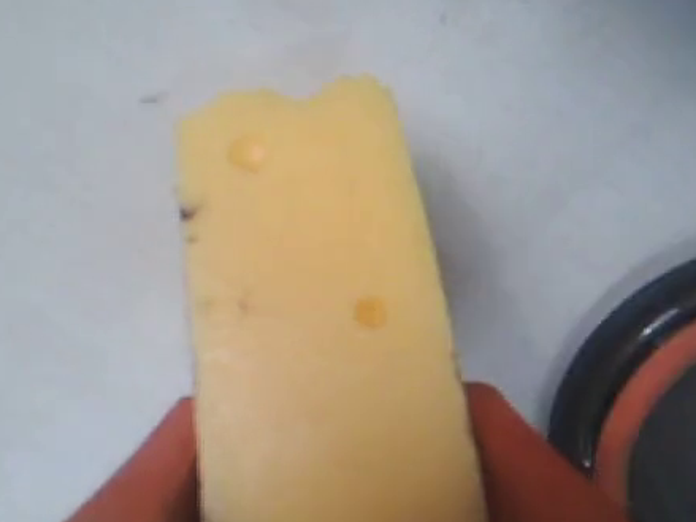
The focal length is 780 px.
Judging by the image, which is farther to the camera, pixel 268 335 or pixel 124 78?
pixel 124 78

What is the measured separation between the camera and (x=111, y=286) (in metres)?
0.15

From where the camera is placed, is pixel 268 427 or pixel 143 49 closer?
pixel 268 427

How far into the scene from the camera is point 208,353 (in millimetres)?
94

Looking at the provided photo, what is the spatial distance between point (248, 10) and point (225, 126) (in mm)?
37

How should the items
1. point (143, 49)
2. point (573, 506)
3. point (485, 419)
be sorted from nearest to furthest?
1. point (573, 506)
2. point (485, 419)
3. point (143, 49)

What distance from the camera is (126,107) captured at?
136 mm

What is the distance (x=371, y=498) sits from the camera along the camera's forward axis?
0.290 feet

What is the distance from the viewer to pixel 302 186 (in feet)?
0.33

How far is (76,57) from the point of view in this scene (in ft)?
0.43

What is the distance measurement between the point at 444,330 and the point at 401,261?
0.40 inches

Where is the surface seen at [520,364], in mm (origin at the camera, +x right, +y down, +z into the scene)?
(36, 21, 163)

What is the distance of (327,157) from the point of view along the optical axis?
4.05 inches

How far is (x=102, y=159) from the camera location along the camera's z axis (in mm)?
139

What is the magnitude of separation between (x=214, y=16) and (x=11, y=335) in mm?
72

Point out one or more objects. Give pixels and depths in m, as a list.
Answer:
- cheese (313, 321): 0.095 m

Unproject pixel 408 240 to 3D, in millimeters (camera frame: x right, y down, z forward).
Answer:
(8, -3, 99)

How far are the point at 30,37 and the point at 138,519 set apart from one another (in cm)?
8.6
